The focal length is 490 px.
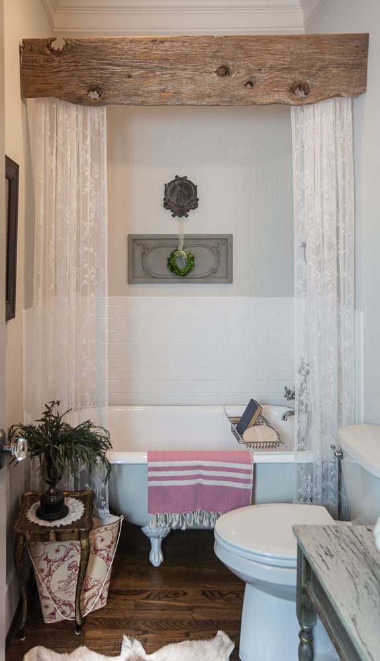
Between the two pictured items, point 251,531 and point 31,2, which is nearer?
point 251,531

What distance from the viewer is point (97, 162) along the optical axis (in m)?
2.28

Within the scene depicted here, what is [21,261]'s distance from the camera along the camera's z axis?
2266 millimetres

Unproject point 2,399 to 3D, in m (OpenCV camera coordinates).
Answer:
(-0.48, 0.18, 1.27)

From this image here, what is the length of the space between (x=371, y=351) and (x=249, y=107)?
6.29 ft

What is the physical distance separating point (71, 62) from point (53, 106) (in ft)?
0.67

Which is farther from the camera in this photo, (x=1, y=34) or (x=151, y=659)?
(x=151, y=659)

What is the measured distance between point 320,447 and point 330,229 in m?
1.03

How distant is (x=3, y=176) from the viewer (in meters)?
1.26

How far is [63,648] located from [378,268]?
203 cm

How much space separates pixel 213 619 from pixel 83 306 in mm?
1471

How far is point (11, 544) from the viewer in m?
2.10

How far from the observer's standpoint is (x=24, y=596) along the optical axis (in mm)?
1963

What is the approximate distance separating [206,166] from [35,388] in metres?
1.90

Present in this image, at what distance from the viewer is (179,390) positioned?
334 centimetres

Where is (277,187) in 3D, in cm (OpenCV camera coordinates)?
(58, -96, 329)

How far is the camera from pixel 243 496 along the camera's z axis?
231 cm

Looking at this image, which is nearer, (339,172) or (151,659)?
(151,659)

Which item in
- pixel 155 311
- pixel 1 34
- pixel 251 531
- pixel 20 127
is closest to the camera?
pixel 1 34

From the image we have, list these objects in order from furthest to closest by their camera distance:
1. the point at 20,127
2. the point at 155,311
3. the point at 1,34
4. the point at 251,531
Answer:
1. the point at 155,311
2. the point at 20,127
3. the point at 251,531
4. the point at 1,34

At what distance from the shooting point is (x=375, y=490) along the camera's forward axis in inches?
69.1

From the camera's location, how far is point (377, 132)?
216cm

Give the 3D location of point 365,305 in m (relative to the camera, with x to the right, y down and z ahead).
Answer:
(0.83, -0.12, 2.33)
